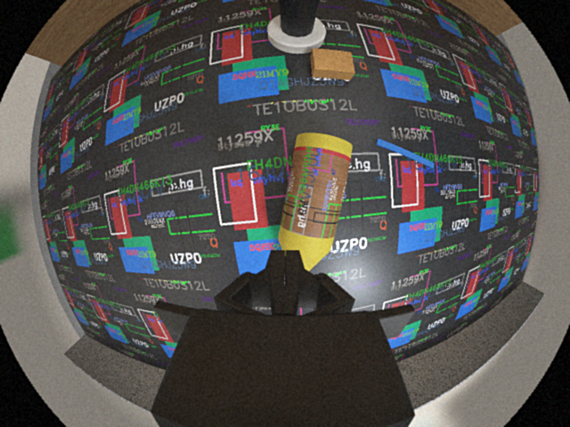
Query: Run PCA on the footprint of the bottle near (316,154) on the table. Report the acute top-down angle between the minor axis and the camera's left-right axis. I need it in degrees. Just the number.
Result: 11
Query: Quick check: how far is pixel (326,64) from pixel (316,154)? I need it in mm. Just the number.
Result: 145
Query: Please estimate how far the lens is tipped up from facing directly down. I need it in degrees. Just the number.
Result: 10
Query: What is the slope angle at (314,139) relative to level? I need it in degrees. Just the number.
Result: 28
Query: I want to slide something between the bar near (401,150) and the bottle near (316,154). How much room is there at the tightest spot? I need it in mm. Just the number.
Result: 59
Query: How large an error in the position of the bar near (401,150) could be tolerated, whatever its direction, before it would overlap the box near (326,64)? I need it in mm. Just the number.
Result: 98
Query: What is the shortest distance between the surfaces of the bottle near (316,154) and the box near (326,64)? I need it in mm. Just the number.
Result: 105
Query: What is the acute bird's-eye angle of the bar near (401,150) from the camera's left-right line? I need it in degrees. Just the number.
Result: 12
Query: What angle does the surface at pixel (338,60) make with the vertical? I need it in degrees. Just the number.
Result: 90
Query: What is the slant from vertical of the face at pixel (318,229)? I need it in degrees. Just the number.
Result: 80
